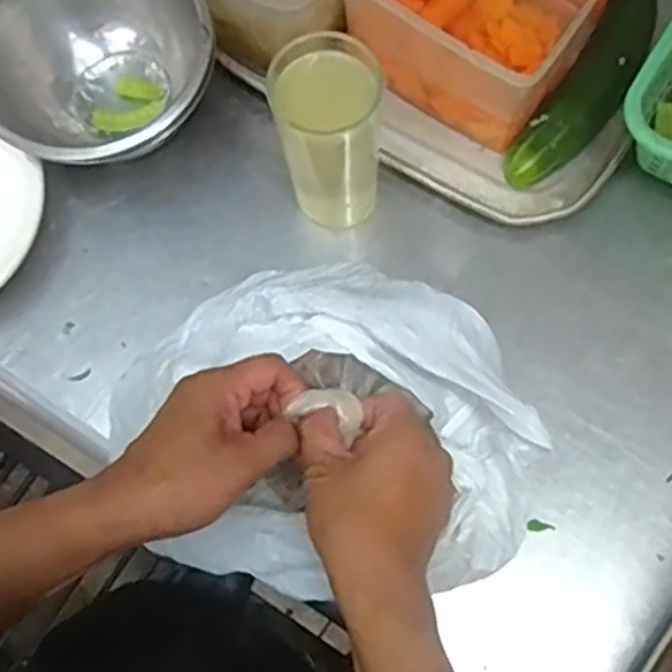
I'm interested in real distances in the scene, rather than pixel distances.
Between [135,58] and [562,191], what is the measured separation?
352 millimetres

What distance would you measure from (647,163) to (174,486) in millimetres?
421

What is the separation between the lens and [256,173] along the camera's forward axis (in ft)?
2.104

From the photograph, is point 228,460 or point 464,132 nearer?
point 228,460

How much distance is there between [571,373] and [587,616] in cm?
17.3

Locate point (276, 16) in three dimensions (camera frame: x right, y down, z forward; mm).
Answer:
(-39, -215, 558)

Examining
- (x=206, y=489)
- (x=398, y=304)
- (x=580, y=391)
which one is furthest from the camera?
(x=580, y=391)

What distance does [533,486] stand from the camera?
55.1 centimetres

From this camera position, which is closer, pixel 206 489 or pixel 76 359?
pixel 206 489

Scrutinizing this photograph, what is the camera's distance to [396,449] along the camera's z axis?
17.45 inches

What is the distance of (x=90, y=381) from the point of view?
59.8cm

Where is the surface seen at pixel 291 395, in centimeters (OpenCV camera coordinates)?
(-2.6, 3.7, 48.5)

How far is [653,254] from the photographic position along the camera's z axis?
0.596 m

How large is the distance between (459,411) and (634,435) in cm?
14.4

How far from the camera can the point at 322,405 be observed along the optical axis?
1.559 feet

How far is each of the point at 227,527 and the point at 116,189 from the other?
29.2cm

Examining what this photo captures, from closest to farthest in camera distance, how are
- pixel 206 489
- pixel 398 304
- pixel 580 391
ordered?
pixel 206 489 → pixel 398 304 → pixel 580 391

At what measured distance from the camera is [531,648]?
0.522 m

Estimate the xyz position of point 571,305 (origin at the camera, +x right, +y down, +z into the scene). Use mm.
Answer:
(178, -22, 589)

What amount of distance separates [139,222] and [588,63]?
371 mm

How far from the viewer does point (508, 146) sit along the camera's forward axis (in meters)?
0.614

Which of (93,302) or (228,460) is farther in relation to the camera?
(93,302)

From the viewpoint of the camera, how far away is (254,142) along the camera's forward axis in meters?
0.642
